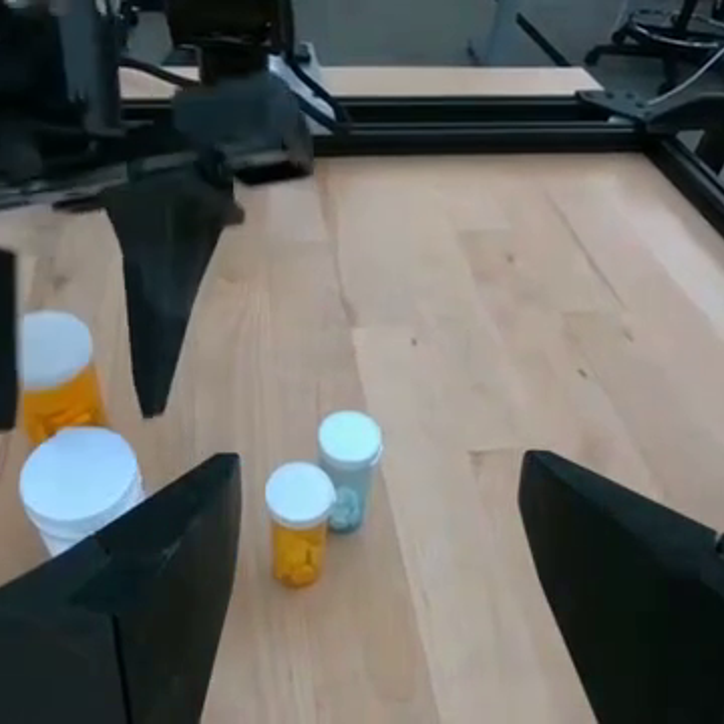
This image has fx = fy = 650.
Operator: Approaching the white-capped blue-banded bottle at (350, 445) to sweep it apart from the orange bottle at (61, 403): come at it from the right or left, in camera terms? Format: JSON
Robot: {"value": "left"}
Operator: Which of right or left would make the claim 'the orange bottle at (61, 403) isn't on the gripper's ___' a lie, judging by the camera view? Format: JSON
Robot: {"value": "left"}
